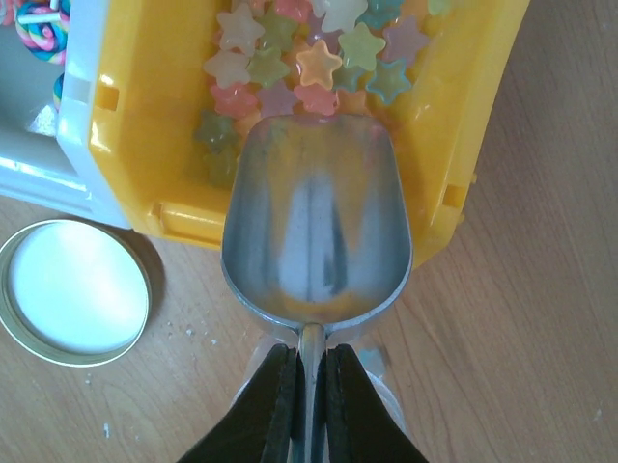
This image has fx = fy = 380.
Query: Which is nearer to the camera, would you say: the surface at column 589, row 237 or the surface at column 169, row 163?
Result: Closer: the surface at column 169, row 163
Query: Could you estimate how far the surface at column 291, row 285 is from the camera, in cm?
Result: Maybe 10.7 cm.
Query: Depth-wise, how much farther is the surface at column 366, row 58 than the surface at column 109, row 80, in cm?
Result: by 6.3 cm
